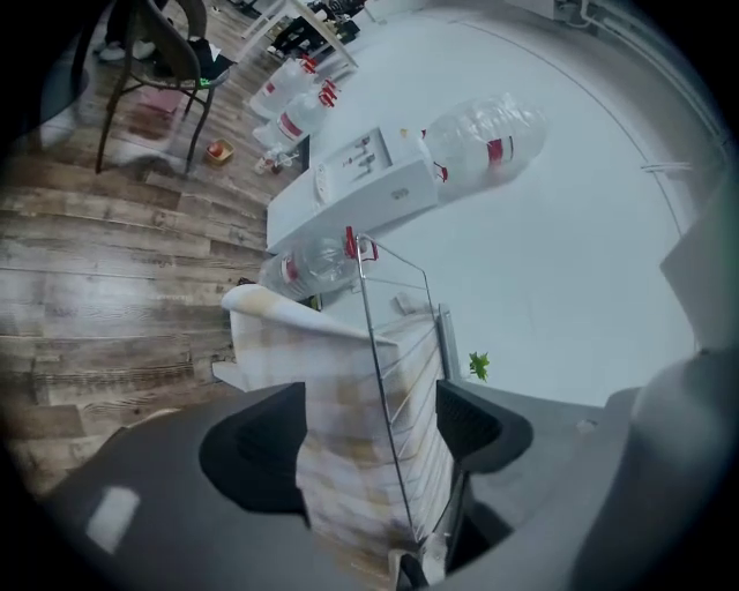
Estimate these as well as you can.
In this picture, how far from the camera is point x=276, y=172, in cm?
Approx. 95.4 cm.
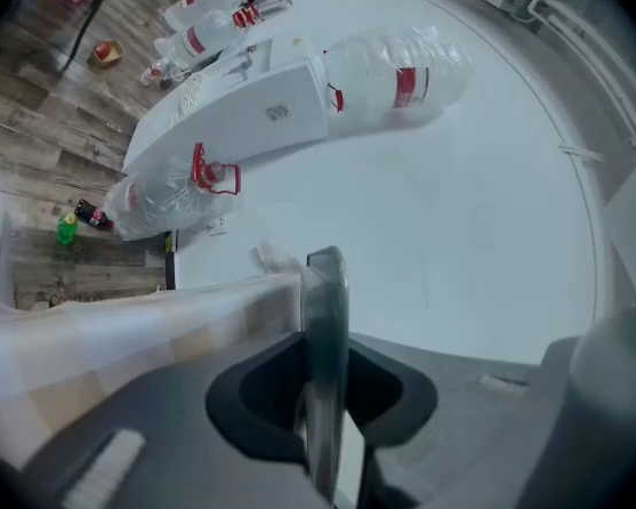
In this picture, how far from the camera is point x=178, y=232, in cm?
Approx. 64.9 cm.
